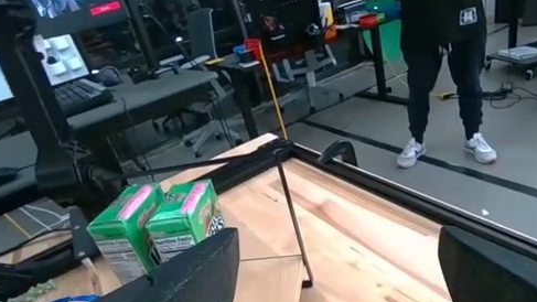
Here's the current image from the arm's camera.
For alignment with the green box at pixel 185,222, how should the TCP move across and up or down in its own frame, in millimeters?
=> left: 117, down: 87
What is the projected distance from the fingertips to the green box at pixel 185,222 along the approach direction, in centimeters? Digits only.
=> 18.2
